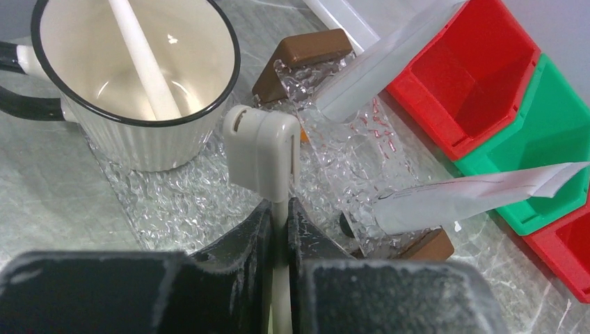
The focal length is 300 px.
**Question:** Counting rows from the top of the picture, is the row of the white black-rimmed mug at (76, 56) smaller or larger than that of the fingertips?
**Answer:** smaller

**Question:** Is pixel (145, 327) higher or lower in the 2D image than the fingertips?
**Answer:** lower

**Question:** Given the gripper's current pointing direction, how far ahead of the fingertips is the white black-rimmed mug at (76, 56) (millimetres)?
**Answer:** 63 mm

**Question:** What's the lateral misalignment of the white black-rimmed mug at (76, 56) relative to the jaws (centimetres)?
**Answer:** 11 cm to the left

